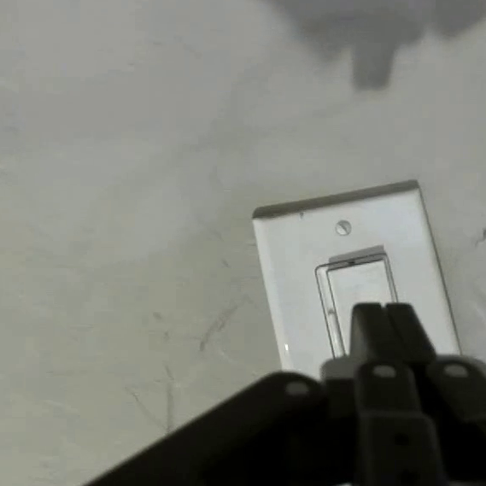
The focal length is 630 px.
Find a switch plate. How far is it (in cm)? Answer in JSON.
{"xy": [360, 230], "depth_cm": 28.8}
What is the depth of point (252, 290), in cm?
28.3
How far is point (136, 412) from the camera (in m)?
0.271
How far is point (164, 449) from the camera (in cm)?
10.2
